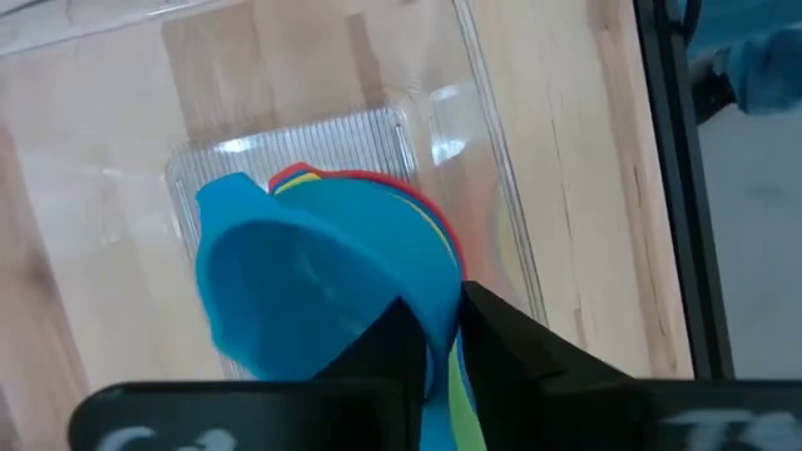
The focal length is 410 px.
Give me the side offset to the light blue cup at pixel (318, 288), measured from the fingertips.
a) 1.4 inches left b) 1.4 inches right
a
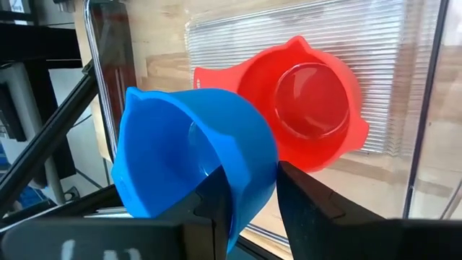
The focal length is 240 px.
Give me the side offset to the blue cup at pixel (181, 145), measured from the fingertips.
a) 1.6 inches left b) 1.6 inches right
a
